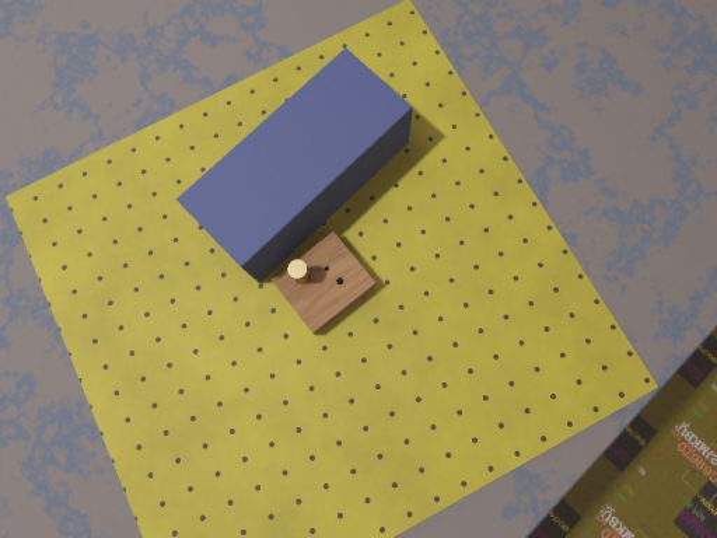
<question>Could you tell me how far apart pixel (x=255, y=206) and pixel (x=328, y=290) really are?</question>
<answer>about 0.09m</answer>
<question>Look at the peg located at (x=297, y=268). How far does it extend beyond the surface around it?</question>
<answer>about 0.03m</answer>
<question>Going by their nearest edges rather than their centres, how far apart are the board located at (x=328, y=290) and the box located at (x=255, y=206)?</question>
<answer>about 0.01m</answer>
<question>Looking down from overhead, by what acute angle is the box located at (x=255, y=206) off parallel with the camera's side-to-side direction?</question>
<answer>about 44°</answer>
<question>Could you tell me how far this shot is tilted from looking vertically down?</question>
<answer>about 12°</answer>
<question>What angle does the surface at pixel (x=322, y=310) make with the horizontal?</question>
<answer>about 0°</answer>
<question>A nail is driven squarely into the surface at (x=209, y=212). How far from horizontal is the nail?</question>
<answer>about 90°</answer>
